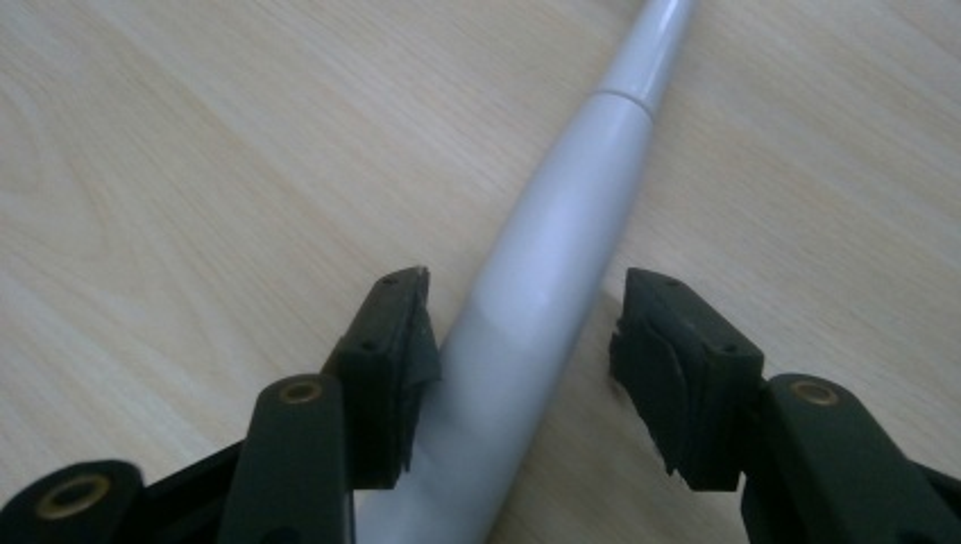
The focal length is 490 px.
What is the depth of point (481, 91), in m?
0.13
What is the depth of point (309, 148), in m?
0.13
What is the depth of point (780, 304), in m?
0.11
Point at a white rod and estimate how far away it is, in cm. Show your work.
Location: (506, 352)
Opposite edges: (492, 254), (591, 305)
Apparent size = √((591 - 492)² + (305 - 254)²) = 111 px
True size ≈ 2.5 cm
Depth = focal length · true size / apparent size = 490 · 2.5 / 111 = 11.0 cm
